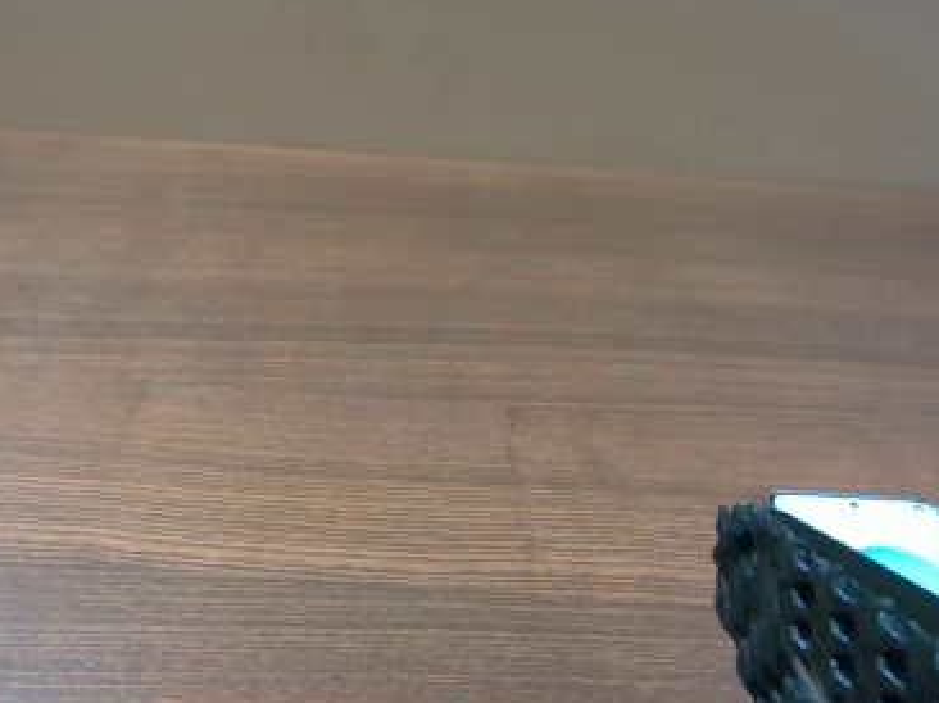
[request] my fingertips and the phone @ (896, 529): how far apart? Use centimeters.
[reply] The Euclidean distance from the gripper fingertips to the phone @ (896, 529) is 32.4 centimeters.
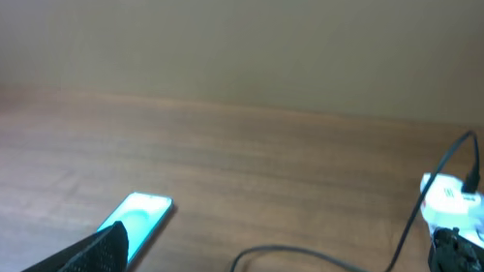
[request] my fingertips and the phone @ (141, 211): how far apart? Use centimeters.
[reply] The Euclidean distance from the gripper fingertips to the phone @ (141, 211) is 36.8 centimeters.
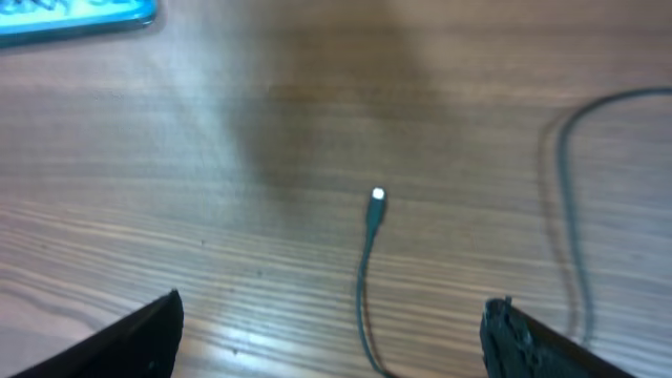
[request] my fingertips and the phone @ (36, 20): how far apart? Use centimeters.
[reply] The Euclidean distance from the gripper fingertips to the phone @ (36, 20) is 44.6 centimeters.
